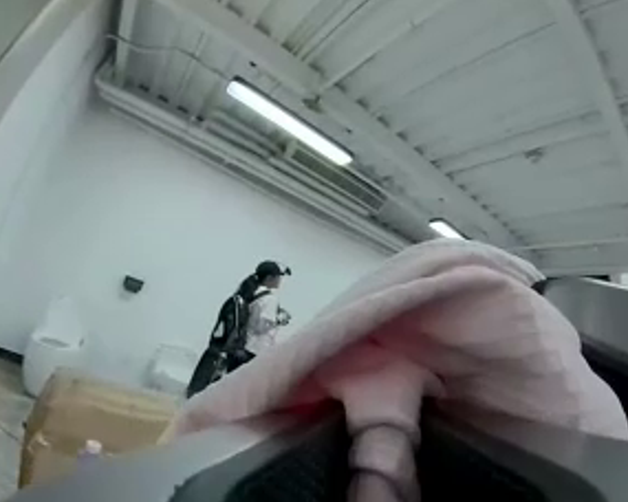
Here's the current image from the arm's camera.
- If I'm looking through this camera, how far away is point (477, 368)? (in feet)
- 0.3 feet
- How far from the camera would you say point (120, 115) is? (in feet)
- 9.8 feet
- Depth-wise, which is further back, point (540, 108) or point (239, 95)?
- point (239, 95)
